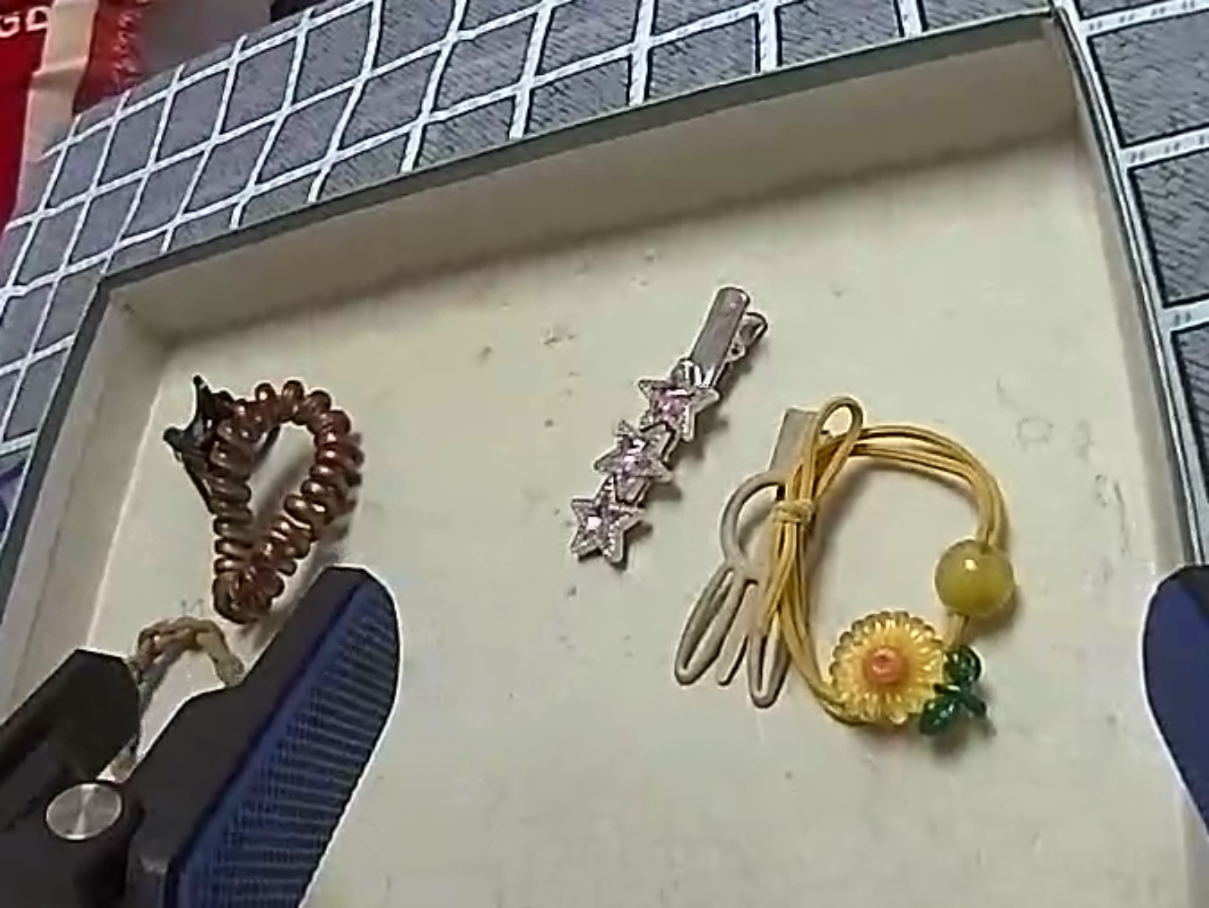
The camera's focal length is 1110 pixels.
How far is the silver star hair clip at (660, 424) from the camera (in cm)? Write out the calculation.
Actual size ≈ 6.4 cm
Endpoints: (580, 556), (742, 291)
Size in pixels = sqrt((742 - 580)^2 + (556 - 291)^2) = 311 px
Distance from the camera = focal length * actual size / size in pixels = 1110 * 6.4 / 311 = 22.8 cm
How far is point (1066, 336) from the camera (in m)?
0.210
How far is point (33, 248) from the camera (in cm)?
41.2
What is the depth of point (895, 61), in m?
0.227
